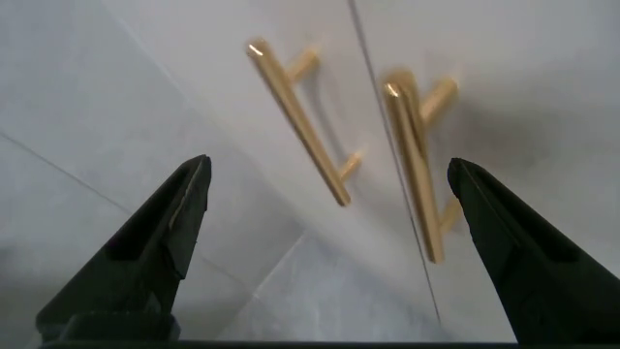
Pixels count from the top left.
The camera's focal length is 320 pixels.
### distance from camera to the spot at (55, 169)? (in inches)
17.3 inches

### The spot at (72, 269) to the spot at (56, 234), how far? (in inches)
3.0 inches

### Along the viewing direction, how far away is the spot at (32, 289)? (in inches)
19.3 inches

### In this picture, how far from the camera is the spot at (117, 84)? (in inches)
17.5 inches

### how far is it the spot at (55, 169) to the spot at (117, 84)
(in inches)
5.8 inches

